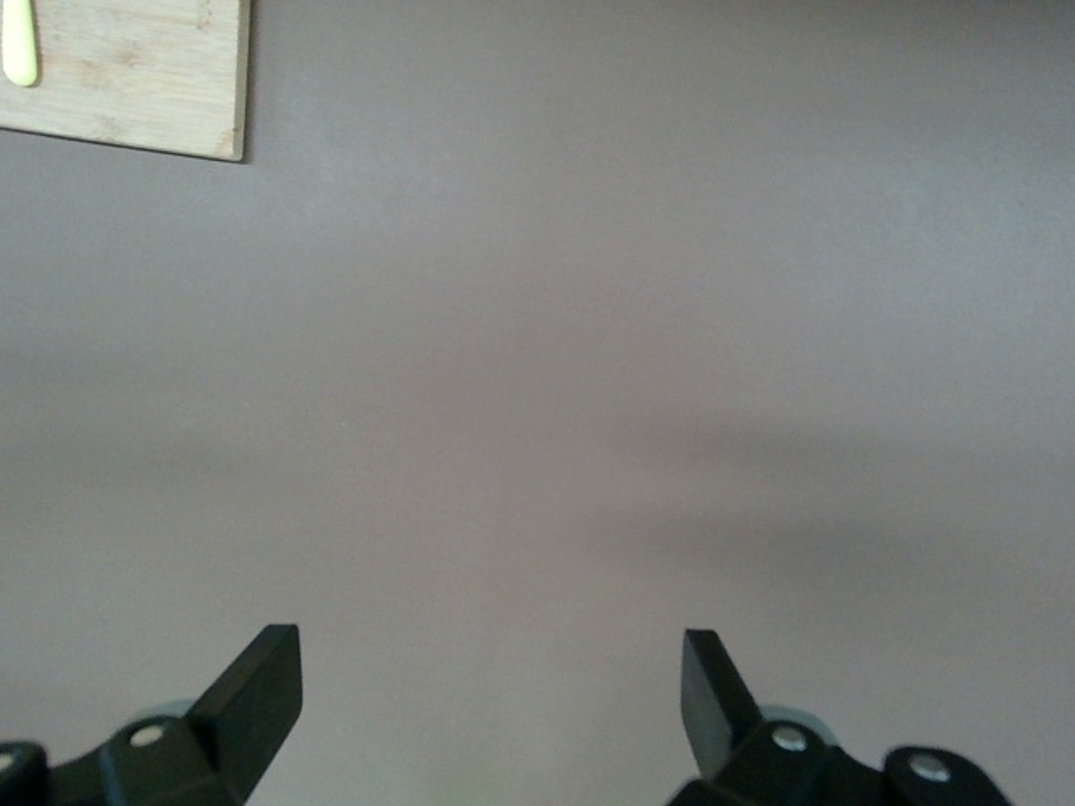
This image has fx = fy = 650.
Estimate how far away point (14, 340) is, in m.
0.551
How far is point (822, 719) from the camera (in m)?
0.607
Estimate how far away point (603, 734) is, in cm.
61.8
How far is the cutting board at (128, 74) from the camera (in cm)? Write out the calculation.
True size ≈ 15.7 cm
Endpoints: (39, 70), (244, 80)
Size in pixels = √((244 - 39)² + (80 - 70)²) = 205 px
Depth = focal length · true size / size in pixels = 650 · 15.7 / 205 = 49.8 cm
